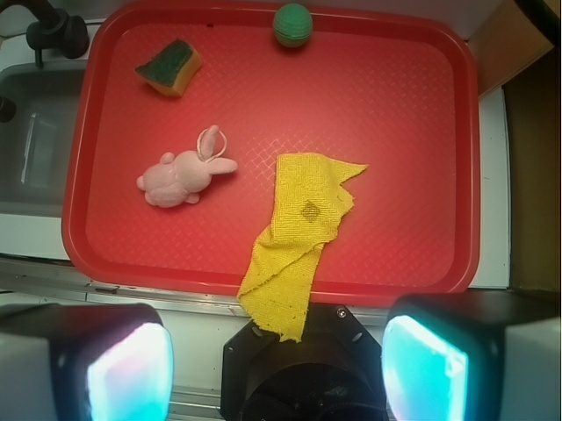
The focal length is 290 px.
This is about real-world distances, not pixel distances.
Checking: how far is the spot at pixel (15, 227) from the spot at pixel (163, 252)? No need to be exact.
around 0.20 metres
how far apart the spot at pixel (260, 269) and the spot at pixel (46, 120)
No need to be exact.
around 0.33 metres
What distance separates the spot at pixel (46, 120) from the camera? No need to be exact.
around 0.35 metres
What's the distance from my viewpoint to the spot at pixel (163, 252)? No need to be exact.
around 0.32 metres
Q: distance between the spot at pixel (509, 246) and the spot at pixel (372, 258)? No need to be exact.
around 0.18 metres
